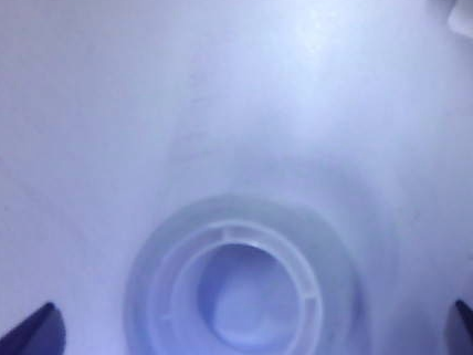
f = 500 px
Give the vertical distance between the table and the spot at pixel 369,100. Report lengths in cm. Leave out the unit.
0.0
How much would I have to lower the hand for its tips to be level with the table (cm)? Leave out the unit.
2.5
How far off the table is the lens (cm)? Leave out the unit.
12.2
